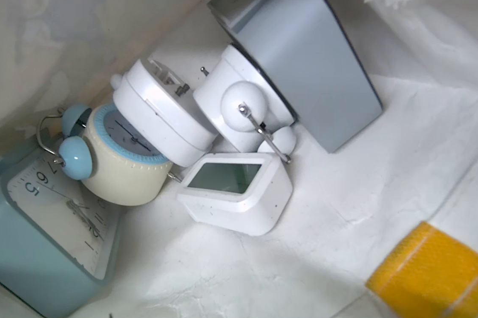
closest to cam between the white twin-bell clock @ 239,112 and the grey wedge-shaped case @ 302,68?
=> The grey wedge-shaped case sits closer.
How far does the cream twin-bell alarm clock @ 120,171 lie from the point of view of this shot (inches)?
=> It's about 9.3 in away.
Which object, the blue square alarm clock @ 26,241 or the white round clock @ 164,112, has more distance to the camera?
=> The white round clock is further away.
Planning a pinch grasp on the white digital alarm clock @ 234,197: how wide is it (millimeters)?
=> It measures about 56 mm.
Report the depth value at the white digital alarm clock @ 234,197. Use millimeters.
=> It's 198 mm away.
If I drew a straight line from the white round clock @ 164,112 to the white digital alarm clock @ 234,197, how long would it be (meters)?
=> About 0.084 m.
